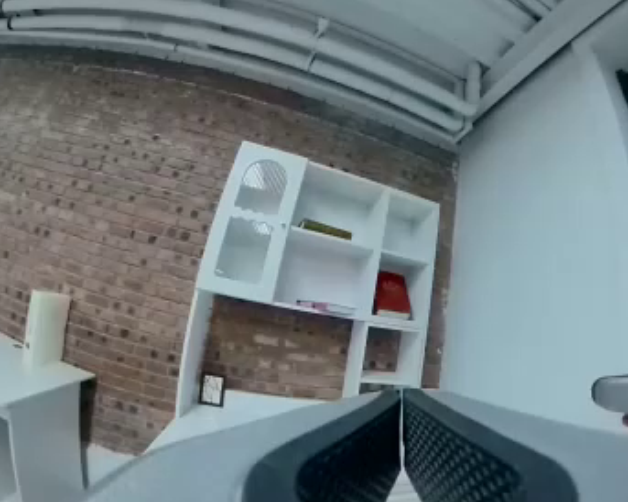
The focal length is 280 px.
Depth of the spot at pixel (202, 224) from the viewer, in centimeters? In camera coordinates, the spot at pixel (202, 224) has a depth of 146.0 centimeters.
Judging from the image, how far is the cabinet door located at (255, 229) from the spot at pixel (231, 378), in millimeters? The cabinet door located at (255, 229) and the spot at pixel (231, 378) sit about 734 millimeters from each other.
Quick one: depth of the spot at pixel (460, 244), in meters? The estimated depth of the spot at pixel (460, 244) from the camera is 1.558 meters.
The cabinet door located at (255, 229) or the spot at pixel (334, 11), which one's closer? Weighing the spot at pixel (334, 11) against the cabinet door located at (255, 229) for camera distance, the nearer is the cabinet door located at (255, 229).
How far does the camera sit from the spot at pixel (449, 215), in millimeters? From where the picture was taken, the spot at pixel (449, 215) is about 1672 millimeters away.
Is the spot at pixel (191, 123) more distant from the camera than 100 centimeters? Yep
